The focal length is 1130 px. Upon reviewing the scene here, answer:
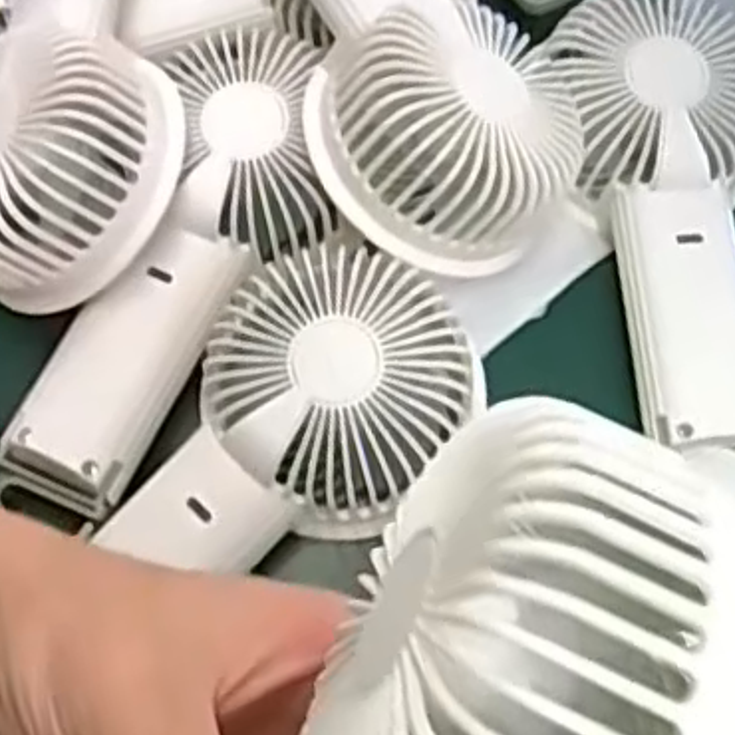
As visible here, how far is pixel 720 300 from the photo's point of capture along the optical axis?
1.175ft

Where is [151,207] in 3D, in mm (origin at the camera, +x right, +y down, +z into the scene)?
(-66, -49, 342)

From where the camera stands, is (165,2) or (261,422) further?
(165,2)

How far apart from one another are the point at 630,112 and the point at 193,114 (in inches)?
5.63

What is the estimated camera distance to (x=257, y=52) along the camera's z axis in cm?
37.1

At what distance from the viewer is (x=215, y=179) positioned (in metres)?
0.358

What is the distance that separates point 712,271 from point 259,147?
0.151 m

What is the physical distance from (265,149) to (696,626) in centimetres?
24.5

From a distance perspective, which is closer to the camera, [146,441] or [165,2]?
[146,441]

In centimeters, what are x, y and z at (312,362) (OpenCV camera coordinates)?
(-1.6, -0.2, 33.3)

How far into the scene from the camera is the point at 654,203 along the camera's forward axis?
364mm

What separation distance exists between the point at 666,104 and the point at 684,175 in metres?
0.024

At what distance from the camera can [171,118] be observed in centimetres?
34.9

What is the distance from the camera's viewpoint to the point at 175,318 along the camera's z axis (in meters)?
0.354

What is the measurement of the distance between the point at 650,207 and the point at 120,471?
18.7 centimetres

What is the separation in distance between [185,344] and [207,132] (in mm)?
69

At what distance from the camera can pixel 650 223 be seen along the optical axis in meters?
0.364

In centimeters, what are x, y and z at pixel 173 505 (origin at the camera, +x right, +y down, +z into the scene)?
(-5.6, 3.9, 33.3)

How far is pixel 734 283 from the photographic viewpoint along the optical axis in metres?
0.359

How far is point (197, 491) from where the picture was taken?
332 millimetres
